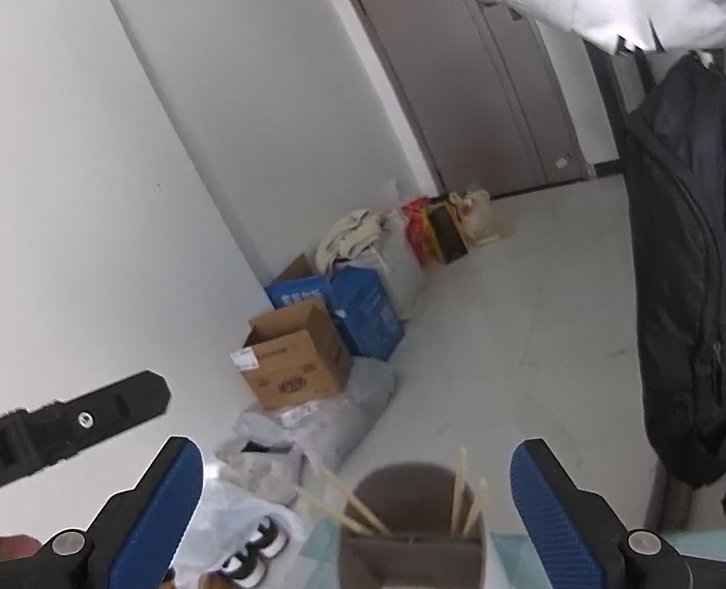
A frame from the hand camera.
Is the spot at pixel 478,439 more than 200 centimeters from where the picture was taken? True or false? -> False.
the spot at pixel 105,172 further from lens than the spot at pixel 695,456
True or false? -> True.
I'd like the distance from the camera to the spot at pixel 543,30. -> 191.3 centimeters.
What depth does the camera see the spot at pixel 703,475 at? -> 41.8 centimeters.
